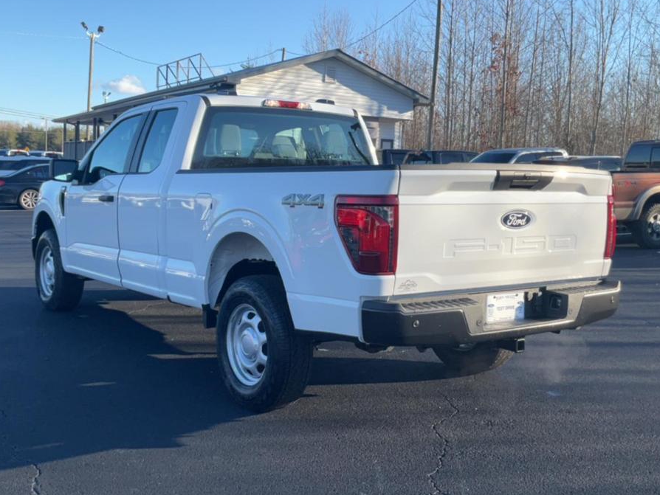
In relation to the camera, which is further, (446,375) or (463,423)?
(446,375)

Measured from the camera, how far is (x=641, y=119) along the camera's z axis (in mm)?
32430

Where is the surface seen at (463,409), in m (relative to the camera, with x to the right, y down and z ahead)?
(0.90, 1.09, 4.90)

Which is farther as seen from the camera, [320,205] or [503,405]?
[503,405]

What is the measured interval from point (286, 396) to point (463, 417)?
1.17 meters

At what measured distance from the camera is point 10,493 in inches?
145

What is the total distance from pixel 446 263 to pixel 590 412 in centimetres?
166

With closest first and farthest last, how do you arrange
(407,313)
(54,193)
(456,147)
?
(407,313) → (54,193) → (456,147)

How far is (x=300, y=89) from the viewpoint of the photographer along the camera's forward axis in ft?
85.7

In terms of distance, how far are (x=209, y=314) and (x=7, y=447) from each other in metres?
1.57

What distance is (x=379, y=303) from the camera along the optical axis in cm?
383

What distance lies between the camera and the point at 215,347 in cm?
644

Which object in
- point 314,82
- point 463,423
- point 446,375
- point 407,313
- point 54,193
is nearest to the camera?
point 407,313

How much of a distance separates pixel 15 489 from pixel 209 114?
10.0 ft

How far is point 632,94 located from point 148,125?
3131cm

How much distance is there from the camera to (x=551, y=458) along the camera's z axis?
4.07 metres

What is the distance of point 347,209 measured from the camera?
3.85m

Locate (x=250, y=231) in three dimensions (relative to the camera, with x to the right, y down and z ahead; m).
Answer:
(-0.50, -0.10, 4.57)

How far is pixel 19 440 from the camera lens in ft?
14.2

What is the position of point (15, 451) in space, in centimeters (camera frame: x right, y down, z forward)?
(-180, 117, 418)

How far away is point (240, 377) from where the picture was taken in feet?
16.0

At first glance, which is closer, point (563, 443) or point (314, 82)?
point (563, 443)

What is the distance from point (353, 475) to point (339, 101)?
23858mm
